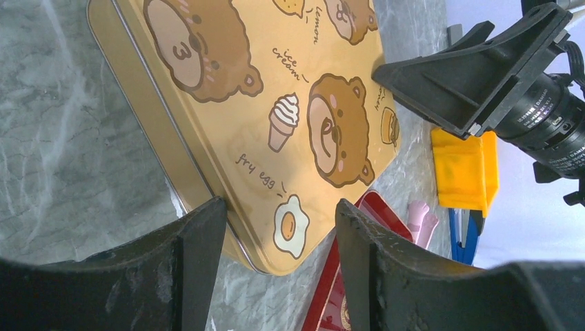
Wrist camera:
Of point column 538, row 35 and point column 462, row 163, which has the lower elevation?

point column 462, row 163

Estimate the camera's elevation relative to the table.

about 18.9 cm

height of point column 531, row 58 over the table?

about 16.4 cm

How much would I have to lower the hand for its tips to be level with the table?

about 8.1 cm

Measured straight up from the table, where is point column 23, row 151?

about 0.0 cm

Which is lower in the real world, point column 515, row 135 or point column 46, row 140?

point column 46, row 140

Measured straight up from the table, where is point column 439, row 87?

about 11.1 cm

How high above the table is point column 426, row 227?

about 2.4 cm

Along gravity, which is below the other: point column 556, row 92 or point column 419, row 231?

point column 419, row 231

